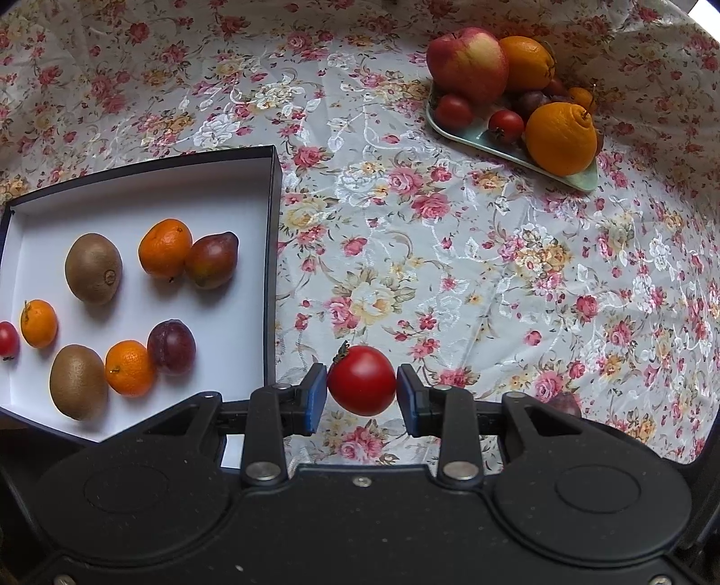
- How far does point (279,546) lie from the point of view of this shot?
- Roughly 0.041 m.
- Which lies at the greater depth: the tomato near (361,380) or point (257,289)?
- point (257,289)
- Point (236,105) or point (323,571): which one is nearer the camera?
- Point (323,571) is closer.
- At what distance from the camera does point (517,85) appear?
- It's about 0.257 m away.
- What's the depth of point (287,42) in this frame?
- Around 0.285 m.
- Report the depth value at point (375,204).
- The depth is 0.247 m.
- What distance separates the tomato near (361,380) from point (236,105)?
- They're about 0.280 m apart.
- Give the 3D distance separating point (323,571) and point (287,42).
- approx 0.409 m
